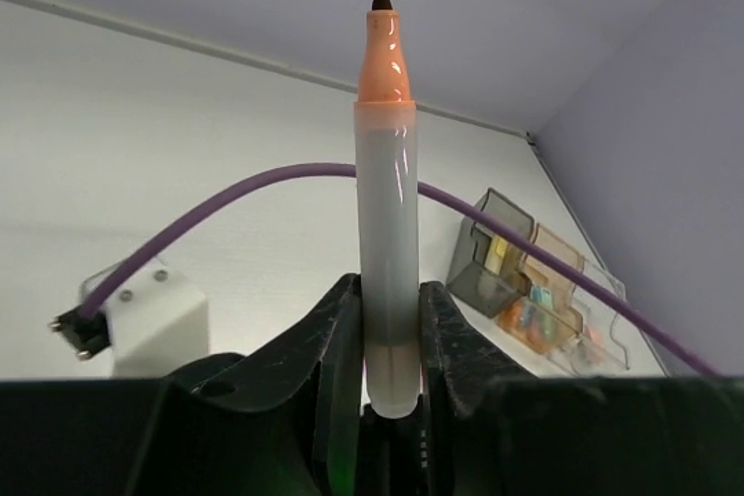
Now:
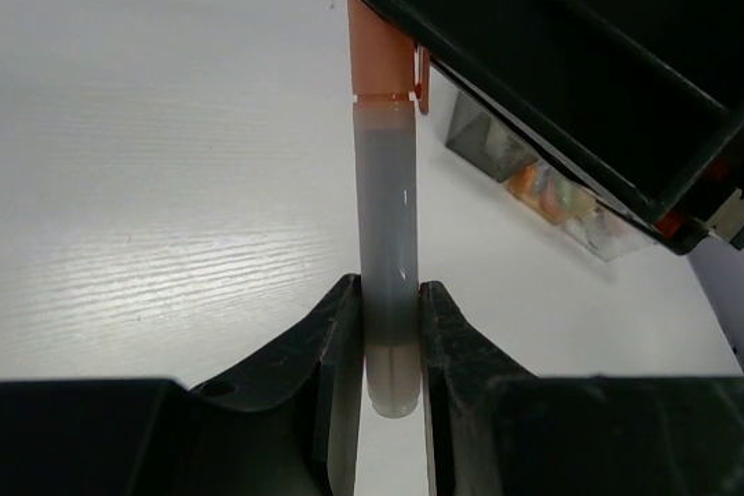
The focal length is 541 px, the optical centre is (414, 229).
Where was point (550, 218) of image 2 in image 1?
[536, 348]
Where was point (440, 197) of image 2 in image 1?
hidden
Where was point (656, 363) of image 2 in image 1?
hidden
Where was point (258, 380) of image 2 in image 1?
on the gripper
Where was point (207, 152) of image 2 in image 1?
[261, 295]
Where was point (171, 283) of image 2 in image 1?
hidden
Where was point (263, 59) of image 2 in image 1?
[304, 227]
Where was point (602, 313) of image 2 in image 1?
hidden
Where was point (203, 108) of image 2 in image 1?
[260, 263]
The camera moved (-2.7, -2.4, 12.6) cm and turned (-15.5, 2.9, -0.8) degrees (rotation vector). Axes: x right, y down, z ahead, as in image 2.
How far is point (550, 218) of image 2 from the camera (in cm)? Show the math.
In image 1: (536, 348)
Lens distortion: small
Corrected for the turn = (536, 348) rotated by (15.5, -2.9, 0.8) degrees = (504, 201)
Disparity in x = 504 - 550 = -46 px
Pixels from centre = 504 - 414 = 90 px
Depth = (focal length * move right - pixels from centre * move ahead) / disparity = (541 * (-2.7) - 90 * 12.6) / (-46) = (-1460.7 - 1134) / (-46) = -2594.7 / (-46) = 56.4 cm
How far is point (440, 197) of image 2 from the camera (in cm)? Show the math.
In image 1: hidden, so can't triangulate
Depth ≈ 48.1 cm
